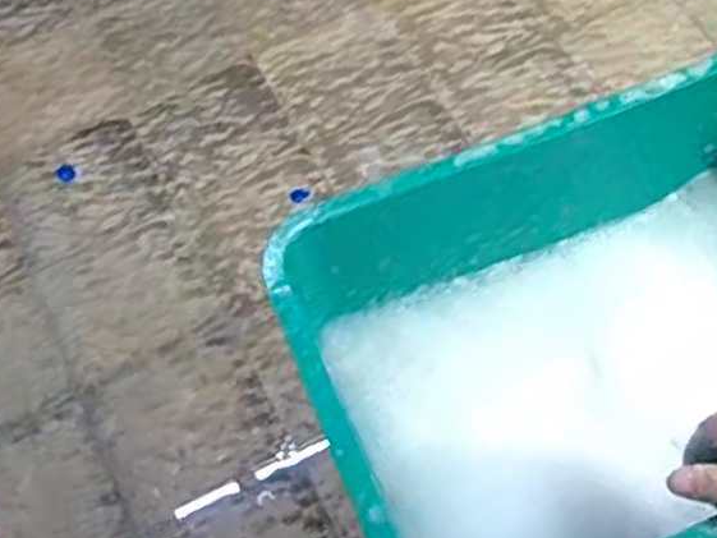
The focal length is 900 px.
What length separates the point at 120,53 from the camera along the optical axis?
7.009 ft

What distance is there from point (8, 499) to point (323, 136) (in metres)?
0.924

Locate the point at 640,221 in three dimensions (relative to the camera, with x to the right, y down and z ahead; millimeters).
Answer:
(290, -48, 905)

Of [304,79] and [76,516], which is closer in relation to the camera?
[76,516]

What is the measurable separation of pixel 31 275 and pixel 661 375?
1406 mm

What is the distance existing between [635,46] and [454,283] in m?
1.327

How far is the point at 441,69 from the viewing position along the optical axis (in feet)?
6.566

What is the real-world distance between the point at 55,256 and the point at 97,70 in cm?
47.6

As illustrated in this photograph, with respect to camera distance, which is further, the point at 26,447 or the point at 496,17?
the point at 496,17

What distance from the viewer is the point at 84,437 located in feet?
5.337

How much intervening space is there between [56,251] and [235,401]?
555 millimetres

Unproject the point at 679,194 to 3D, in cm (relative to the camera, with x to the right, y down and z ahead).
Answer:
(32.7, -7.5, 89.6)

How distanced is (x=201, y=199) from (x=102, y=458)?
1.879ft

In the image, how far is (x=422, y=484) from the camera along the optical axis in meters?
0.739

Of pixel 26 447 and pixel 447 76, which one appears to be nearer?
pixel 26 447

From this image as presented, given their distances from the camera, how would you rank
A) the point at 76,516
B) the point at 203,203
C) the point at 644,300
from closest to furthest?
the point at 644,300 < the point at 76,516 < the point at 203,203

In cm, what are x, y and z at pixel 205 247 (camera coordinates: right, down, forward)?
(-30.1, -4.1, 183.0)

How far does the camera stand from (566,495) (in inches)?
29.59

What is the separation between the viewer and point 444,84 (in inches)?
77.96

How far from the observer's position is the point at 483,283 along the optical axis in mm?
868

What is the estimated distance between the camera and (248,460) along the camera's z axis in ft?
5.141

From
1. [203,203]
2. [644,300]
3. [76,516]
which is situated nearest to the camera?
[644,300]

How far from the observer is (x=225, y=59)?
2.106 m
